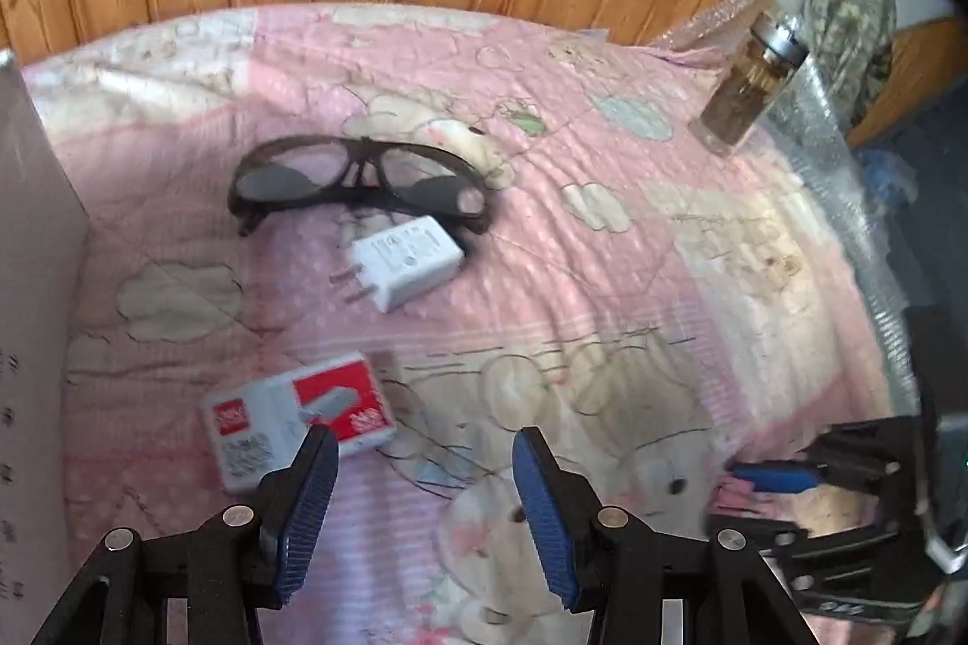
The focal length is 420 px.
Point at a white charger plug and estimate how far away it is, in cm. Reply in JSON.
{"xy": [403, 270], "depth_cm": 17.9}
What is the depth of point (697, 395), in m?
0.202
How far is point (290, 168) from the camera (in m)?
0.217
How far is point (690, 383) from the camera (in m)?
0.204
